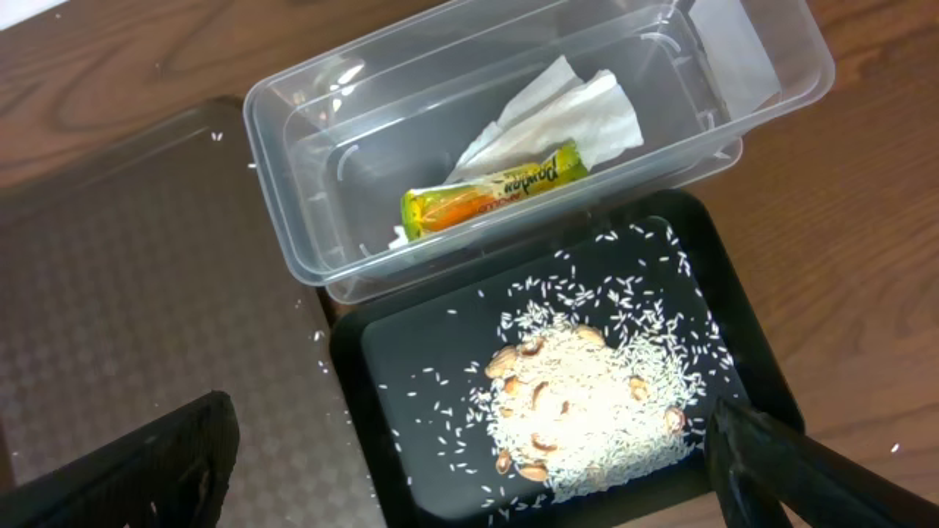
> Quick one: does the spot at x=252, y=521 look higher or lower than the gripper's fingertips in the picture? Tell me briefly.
In the picture, the spot at x=252, y=521 appears lower than the gripper's fingertips.
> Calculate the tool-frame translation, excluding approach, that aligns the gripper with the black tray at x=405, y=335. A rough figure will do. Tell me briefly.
It's 5 cm to the left and 13 cm down.
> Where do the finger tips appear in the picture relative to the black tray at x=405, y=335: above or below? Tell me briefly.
The finger tips appear below the black tray at x=405, y=335 in the picture.
